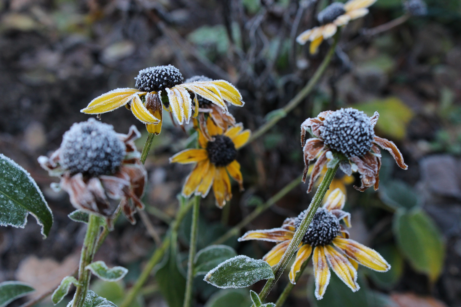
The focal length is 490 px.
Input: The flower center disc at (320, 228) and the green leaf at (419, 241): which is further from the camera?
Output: The green leaf
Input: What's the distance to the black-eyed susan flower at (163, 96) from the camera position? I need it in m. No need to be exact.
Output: 0.17 m
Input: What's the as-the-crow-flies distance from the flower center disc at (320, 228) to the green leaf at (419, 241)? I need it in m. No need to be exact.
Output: 0.16 m
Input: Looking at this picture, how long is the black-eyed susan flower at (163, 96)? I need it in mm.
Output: 52 mm
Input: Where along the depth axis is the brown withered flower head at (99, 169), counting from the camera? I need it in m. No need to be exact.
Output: 0.14 m
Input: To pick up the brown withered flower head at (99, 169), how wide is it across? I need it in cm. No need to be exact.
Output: 3 cm
